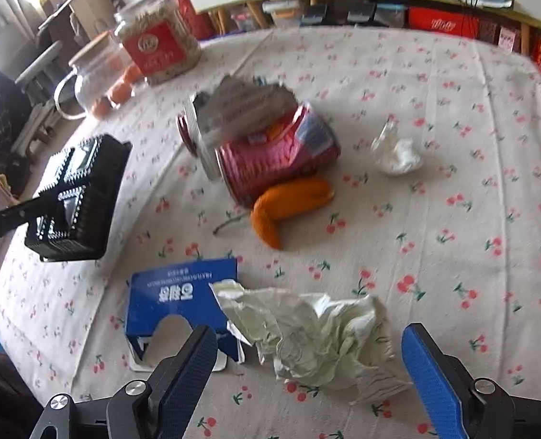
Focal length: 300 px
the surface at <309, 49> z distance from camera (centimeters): 34
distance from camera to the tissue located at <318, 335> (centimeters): 12
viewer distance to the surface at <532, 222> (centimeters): 15
